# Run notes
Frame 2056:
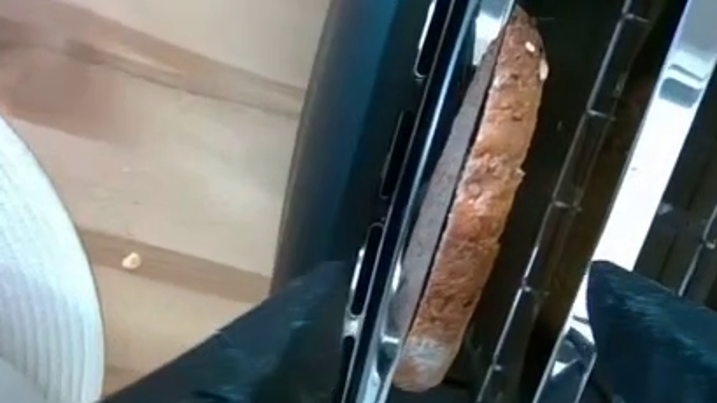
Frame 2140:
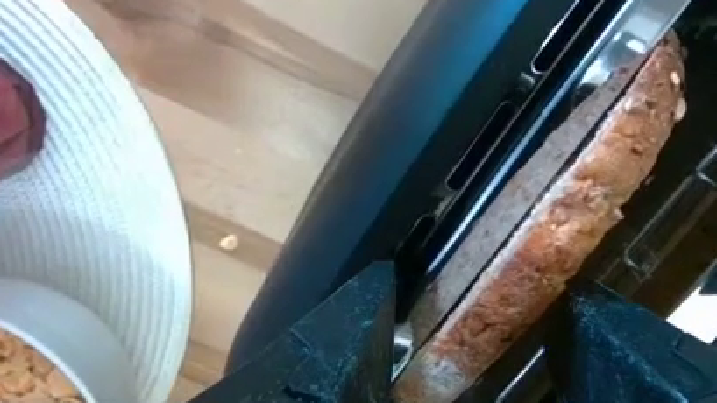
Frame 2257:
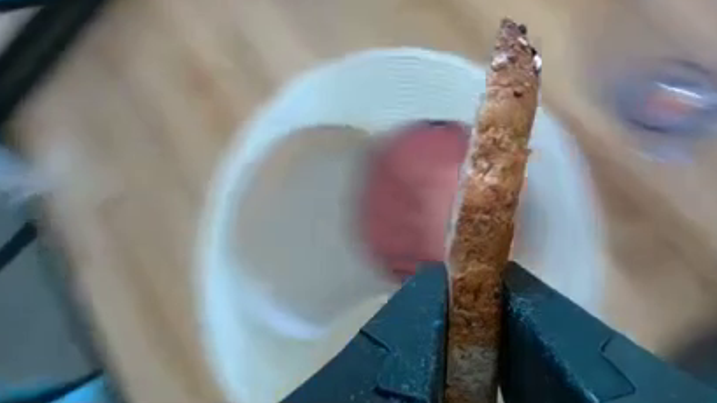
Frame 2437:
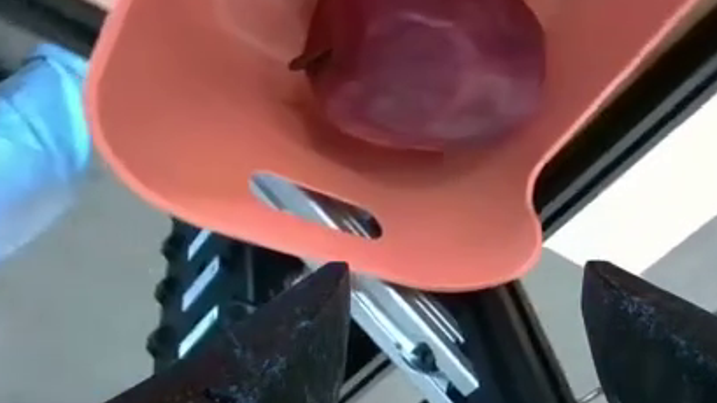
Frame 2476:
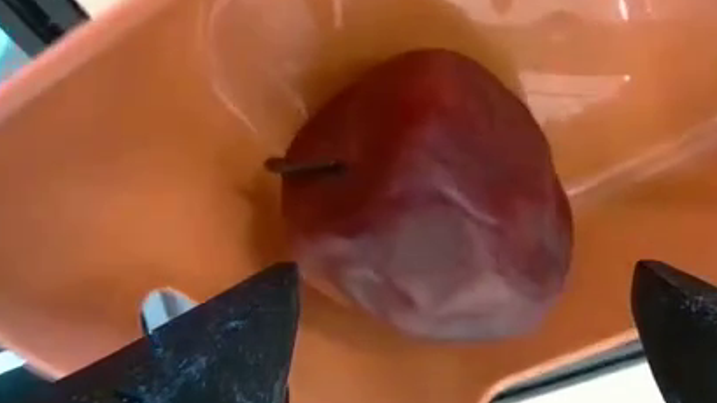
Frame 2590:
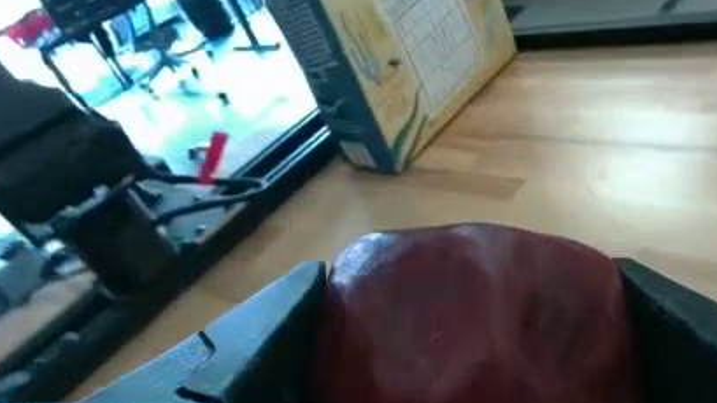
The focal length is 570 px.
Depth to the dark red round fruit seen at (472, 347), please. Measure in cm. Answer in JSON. {"result_cm": 7.4}
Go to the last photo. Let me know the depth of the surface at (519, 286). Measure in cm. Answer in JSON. {"result_cm": 8.0}
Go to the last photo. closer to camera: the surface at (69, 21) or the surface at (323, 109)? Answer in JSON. {"result": "surface at (323, 109)"}
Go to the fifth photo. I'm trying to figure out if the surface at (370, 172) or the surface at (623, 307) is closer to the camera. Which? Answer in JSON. {"result": "surface at (370, 172)"}
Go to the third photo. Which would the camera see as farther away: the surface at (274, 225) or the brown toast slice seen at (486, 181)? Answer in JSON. {"result": "surface at (274, 225)"}
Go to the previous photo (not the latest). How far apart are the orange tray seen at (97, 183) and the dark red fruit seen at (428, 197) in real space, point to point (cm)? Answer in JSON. {"result_cm": 6.6}
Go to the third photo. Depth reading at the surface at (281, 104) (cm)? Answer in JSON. {"result_cm": 55.3}
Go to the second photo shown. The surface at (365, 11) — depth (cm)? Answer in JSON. {"result_cm": 26.3}
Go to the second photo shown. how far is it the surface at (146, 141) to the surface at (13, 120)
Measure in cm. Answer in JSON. {"result_cm": 5.4}
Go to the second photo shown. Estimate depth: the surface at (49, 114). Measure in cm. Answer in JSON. {"result_cm": 29.5}
